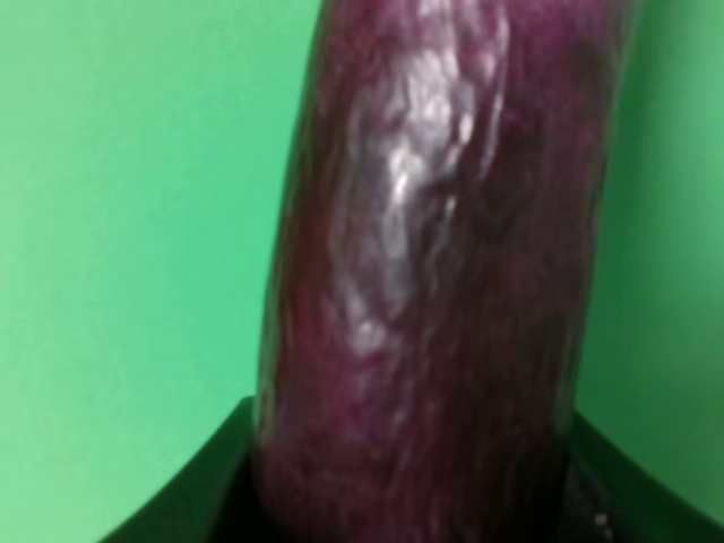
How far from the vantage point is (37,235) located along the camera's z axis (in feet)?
0.77

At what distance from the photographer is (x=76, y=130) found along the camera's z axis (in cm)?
22.8

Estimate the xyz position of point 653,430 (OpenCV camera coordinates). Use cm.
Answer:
(9.4, 5.2, 22.4)

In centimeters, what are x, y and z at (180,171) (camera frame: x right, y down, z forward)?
(-5.9, -3.2, 22.7)

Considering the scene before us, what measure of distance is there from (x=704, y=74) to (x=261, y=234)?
0.14m

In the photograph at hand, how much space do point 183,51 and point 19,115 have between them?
0.196ft

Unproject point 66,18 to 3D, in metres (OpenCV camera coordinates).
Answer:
(-0.094, -0.079, 0.221)

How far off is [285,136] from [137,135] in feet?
0.16

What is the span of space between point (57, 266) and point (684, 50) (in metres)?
0.21

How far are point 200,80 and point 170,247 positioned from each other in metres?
0.06

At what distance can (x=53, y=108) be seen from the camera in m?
0.23

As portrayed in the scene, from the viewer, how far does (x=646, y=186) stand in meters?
0.21

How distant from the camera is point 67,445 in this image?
0.25 metres

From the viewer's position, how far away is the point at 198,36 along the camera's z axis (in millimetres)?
218

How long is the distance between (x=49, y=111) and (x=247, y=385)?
11.2 cm

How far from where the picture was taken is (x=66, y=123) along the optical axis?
0.23 metres

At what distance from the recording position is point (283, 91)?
219 mm

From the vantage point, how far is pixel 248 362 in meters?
0.24
